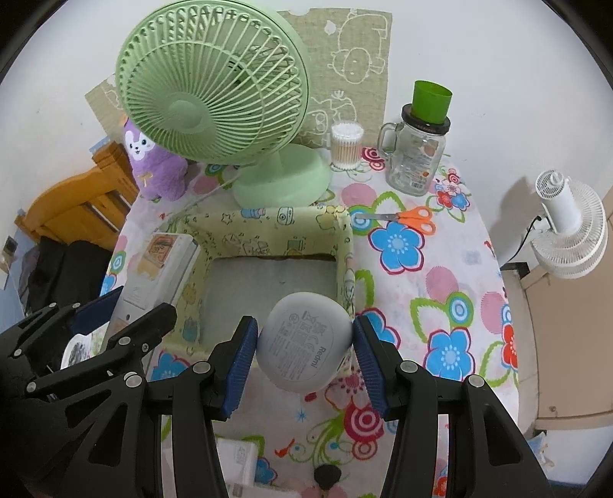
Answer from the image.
Query: Looking at the rounded grey Redmi earbud case, how wide is it?
A. 0.012 metres B. 0.044 metres C. 0.084 metres D. 0.023 metres
Result: B
Query: the depth at the remote?
A. 0.284 metres B. 0.410 metres C. 0.136 metres D. 0.197 metres
Result: C
Query: which one is more distant the white box or the rounded grey Redmi earbud case
A. the white box B. the rounded grey Redmi earbud case
Result: A
Query: What distance is there between the remote at (161, 268) and the white box at (235, 459)?
A. 0.312 metres B. 0.214 metres
Result: B
